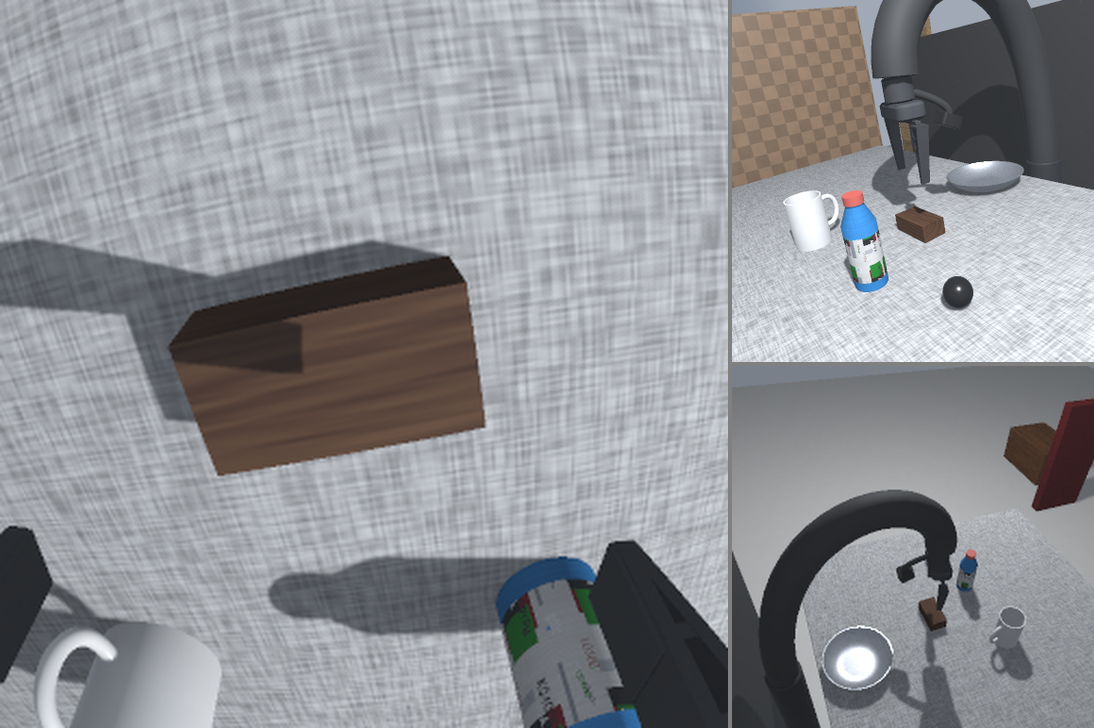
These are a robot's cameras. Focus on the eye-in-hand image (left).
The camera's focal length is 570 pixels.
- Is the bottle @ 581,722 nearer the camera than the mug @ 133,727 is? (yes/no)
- yes
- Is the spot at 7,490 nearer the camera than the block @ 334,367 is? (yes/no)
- no
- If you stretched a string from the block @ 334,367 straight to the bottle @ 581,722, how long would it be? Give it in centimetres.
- Somewhere around 15.6 cm.
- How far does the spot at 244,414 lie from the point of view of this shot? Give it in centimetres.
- Around 17.5 cm.
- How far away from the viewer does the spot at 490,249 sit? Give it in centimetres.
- Maybe 18.7 cm.
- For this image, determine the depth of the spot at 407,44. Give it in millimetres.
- It's roughly 159 mm from the lens.
